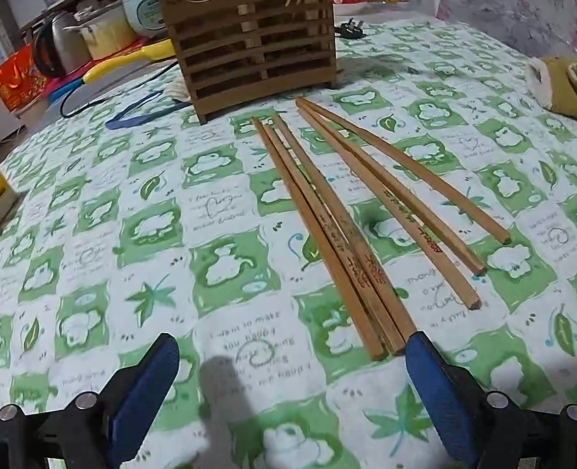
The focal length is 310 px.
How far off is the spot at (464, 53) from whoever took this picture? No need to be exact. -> Roughly 35 cm.
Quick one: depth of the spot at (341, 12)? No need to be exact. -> Roughly 57 cm.
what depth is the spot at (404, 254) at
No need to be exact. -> Roughly 15 cm.
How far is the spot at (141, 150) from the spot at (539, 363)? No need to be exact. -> Roughly 32 cm.
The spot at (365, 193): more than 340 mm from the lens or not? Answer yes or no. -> No.
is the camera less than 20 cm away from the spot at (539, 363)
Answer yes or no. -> Yes.
